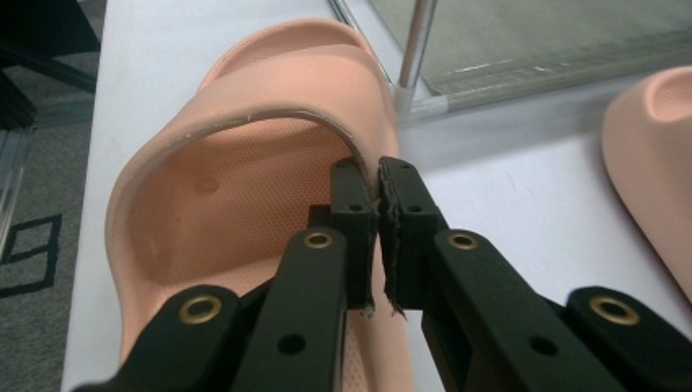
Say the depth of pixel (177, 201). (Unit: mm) 132 mm.
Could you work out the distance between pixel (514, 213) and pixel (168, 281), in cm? 16.2 cm.
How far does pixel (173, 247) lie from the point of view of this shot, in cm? 13.3 cm.
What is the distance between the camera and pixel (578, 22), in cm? 27.9 cm.
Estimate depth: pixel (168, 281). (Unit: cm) 13.2 cm.
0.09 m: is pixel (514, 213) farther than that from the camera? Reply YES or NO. YES.
